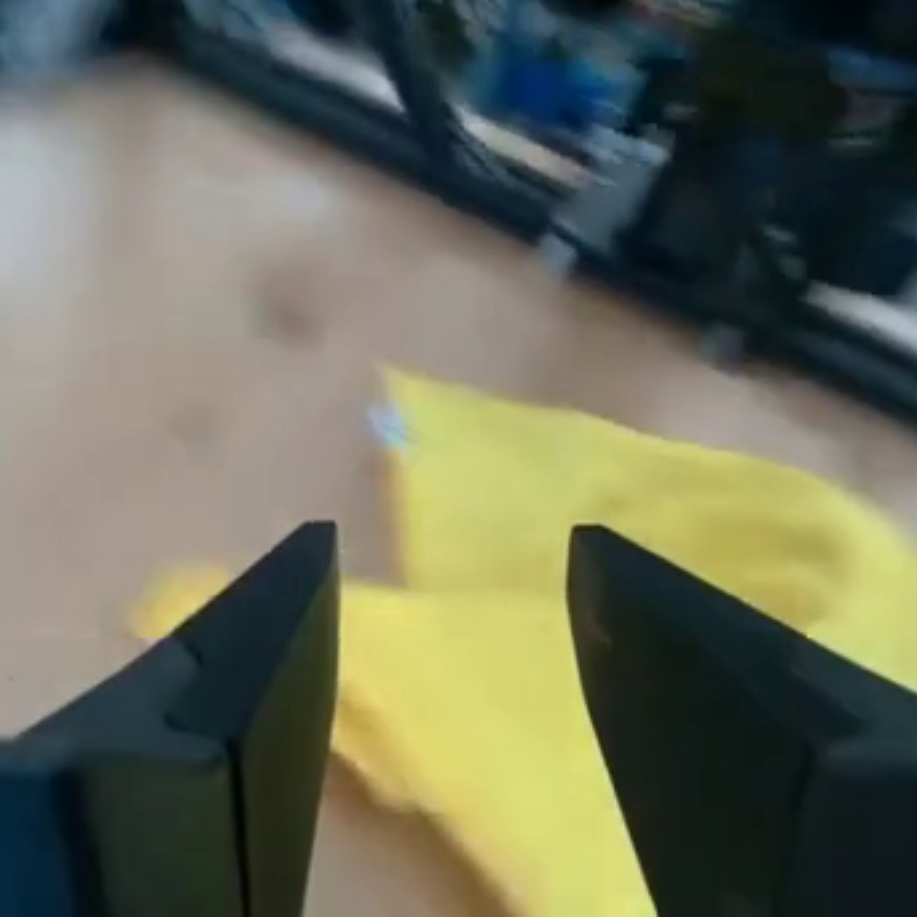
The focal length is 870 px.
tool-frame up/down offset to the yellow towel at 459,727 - Down by 97mm.
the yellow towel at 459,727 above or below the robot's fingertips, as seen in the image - Below.
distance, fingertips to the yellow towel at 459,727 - 134mm.
